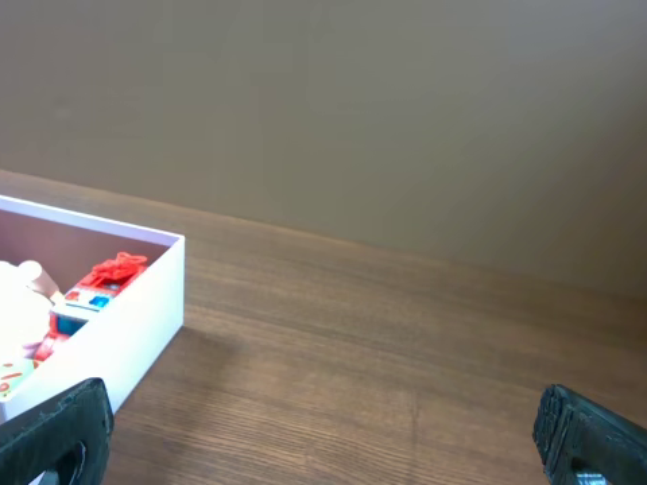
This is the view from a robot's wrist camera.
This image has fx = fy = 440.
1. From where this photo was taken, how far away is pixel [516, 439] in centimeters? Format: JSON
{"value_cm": 34.3}
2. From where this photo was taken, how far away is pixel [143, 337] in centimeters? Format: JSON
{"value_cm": 33.3}
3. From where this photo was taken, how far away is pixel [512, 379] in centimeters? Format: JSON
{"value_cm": 41.0}
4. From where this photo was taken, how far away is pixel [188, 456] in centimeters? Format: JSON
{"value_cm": 29.0}
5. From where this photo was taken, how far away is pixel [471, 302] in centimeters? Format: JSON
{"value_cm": 52.7}
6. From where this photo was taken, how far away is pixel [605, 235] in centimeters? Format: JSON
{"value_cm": 57.3}
